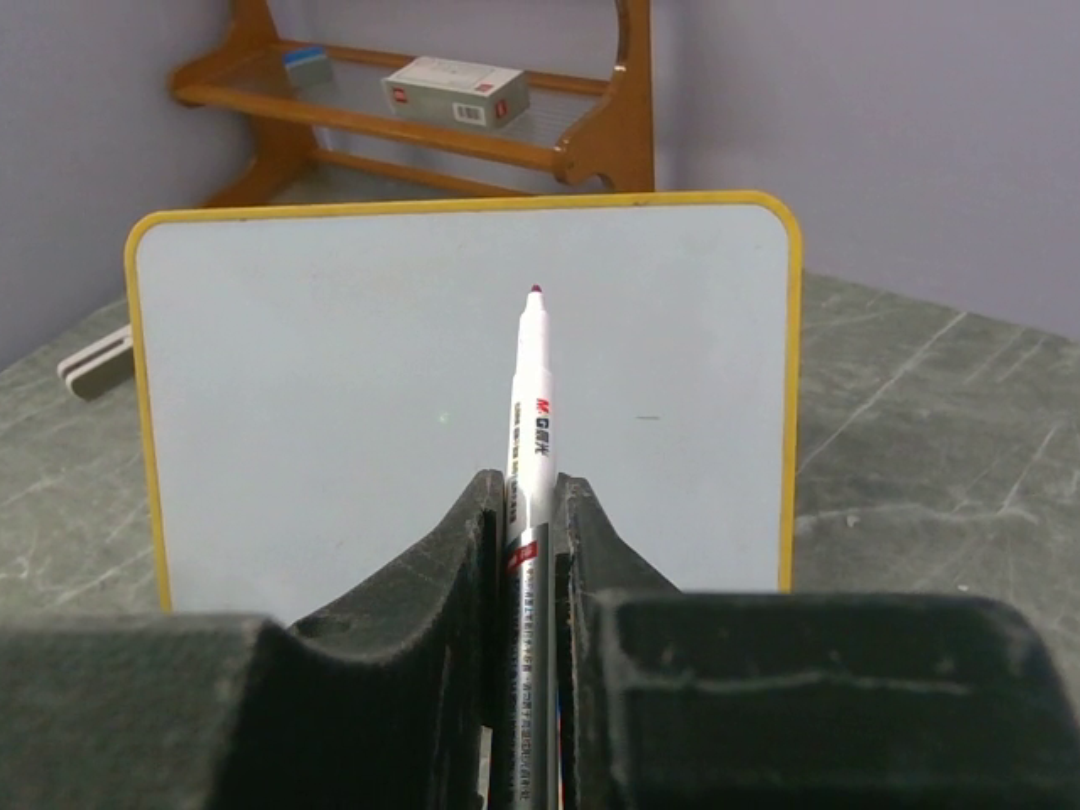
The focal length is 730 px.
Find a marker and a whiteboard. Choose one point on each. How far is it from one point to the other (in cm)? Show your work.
Marker: pixel (523, 738), depth ≈ 10.7 cm
Whiteboard: pixel (326, 313), depth ≈ 37.2 cm
Difference in the image plane ≈ 14.9 cm
Depth difference = 37.2 - 10.7 = 26.5 cm
Total distance = √(difference in the image plane² + depth difference²) = √(14.9² + 26.5²) = 30.4 cm
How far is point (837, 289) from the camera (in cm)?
66.6
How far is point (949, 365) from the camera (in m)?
0.587
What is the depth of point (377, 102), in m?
0.697
